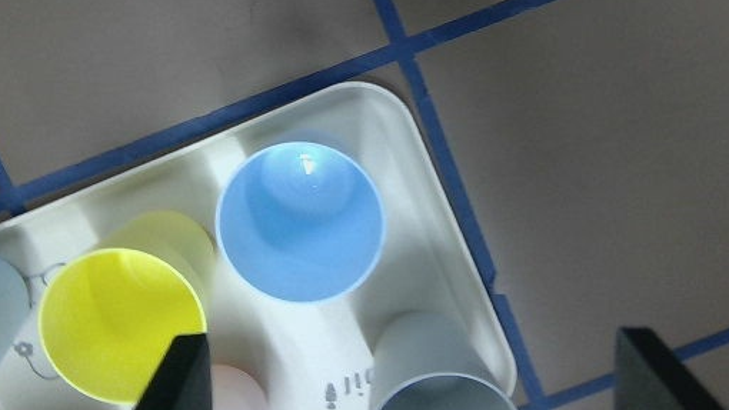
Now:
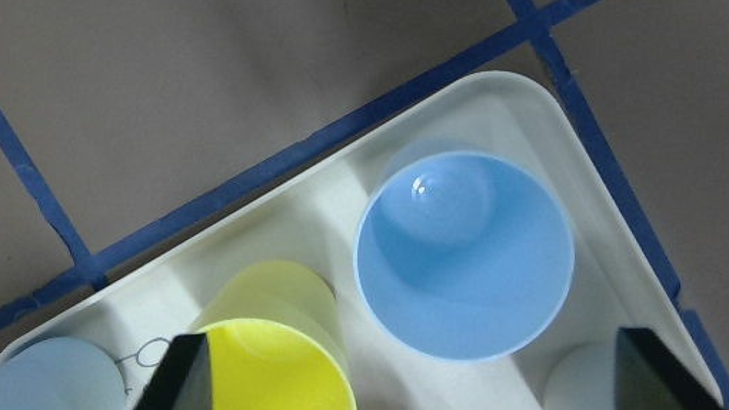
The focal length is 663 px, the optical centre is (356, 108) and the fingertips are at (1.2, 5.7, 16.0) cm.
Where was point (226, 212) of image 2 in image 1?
[130, 166]
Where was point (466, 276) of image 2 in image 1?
[317, 241]
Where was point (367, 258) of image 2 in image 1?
[233, 216]
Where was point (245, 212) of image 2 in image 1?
[146, 168]
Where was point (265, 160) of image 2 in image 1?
[170, 127]
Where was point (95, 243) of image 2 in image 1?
[17, 177]
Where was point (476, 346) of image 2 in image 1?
[306, 294]
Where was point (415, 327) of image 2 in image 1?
[261, 274]
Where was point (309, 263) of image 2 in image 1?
[196, 217]
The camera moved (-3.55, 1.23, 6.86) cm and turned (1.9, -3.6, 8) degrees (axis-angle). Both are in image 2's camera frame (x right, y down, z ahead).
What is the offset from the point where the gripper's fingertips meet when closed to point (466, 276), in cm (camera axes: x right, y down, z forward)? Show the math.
Same point in image 1: (317, 241)
Lens distortion: small
Corrected for the turn = (317, 241) rotated by (-1.9, 3.6, -8) degrees = (379, 265)
Parallax in x = 379 - 466 = -87 px
Pixels from centre = 379 - 356 = 23 px
Depth = (focal length * move right - pixels from centre * move ahead) / parallax = (663 * (-3.55) - 23 * 6.86) / (-87) = (-2353.65 - 157.78) / (-87) = -2511.43 / (-87) = 28.9 cm
Right of the camera = (x - centre x) * depth / focal length = (466 - 356) * 28.9 / 663 = 4.8 cm
Down from the camera = (y - centre y) * depth / focal length = (276 - 108) * 28.9 / 663 = 7.3 cm
Offset = (right, down, depth) - fingertips = (4.8, 7.3, 28.9) - (1.2, 5.7, 16.0) = (3.6, 1.6, 12.9) cm
Would the fingertips close on that exact spot? no
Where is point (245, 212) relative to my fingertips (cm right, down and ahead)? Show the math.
Same point in image 1: (146, 168)
Lens distortion: small
Corrected for the turn = (146, 168) rotated by (-1.9, 3.6, -8) degrees = (202, 214)
Parallax in x = 202 - 245 = -43 px
Pixels from centre = 202 - 356 = -154 px
Depth = (focal length * move right - pixels from centre * move ahead) / parallax = (663 * (-3.55) - (-154) * 6.86) / (-43) = (-2353.65 - (-1056.44)) / (-43) = -1297.21 / (-43) = 30.2 cm
Right of the camera = (x - centre x) * depth / focal length = (245 - 356) * 30.2 / 663 = -5.1 cm
Down from the camera = (y - centre y) * depth / focal length = (212 - 108) * 30.2 / 663 = 4.7 cm
Offset = (right, down, depth) - fingertips = (-5.1, 4.7, 30.2) - (1.2, 5.7, 16.0) = (-6.3, -1.0, 14.2) cm
Would the fingertips close on that exact spot? no
